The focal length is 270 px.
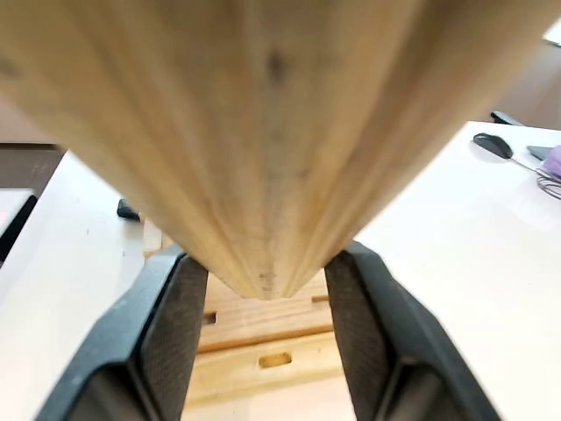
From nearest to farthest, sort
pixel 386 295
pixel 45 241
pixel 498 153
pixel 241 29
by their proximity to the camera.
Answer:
pixel 241 29
pixel 386 295
pixel 45 241
pixel 498 153

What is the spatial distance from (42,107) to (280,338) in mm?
238

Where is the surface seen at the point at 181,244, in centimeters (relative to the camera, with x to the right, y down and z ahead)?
(-2.5, 0.5, 6.9)

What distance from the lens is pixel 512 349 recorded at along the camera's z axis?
29.2 centimetres

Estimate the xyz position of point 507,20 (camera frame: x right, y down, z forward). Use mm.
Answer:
(30, -27, 34)

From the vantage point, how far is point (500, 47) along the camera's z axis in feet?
0.12

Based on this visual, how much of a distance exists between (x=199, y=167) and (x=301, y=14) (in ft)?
0.09

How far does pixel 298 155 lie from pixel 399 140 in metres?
0.02

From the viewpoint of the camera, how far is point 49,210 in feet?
1.09

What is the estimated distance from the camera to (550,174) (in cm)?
61.8

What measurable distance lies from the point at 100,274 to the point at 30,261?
0.08 meters

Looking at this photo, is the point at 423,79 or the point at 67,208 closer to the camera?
the point at 423,79

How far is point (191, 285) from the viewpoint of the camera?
79 millimetres

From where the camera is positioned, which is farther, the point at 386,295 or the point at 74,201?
the point at 74,201

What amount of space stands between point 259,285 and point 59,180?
41.8 centimetres

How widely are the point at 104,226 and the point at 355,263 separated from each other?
1.126 ft

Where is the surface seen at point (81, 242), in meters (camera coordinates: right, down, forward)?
(-0.224, 0.020, 0.307)

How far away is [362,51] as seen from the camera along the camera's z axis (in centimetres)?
3.5

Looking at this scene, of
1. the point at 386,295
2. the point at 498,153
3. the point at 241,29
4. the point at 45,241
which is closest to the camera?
the point at 241,29

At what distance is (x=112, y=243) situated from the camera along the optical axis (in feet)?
1.02

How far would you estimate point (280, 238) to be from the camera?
0.06 metres

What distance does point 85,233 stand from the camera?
12.43 inches

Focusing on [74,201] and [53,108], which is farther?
[74,201]
